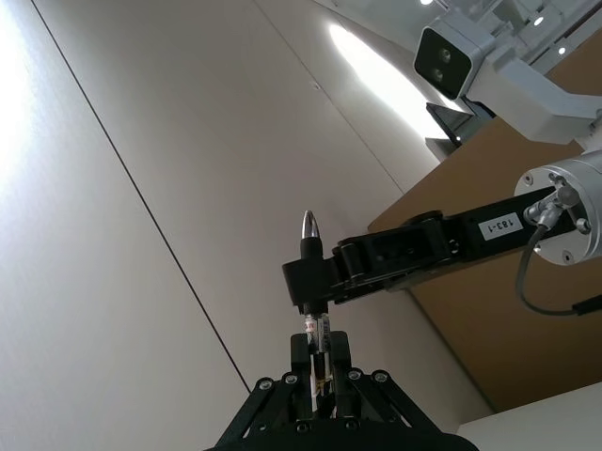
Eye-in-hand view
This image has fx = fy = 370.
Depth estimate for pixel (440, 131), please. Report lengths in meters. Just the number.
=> 2.06
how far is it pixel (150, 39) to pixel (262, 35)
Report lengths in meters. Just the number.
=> 0.59
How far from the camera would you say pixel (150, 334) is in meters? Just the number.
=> 0.54
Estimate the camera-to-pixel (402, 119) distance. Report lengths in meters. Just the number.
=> 1.77
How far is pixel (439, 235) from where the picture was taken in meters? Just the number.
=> 0.17
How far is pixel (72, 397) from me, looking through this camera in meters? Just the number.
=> 0.44
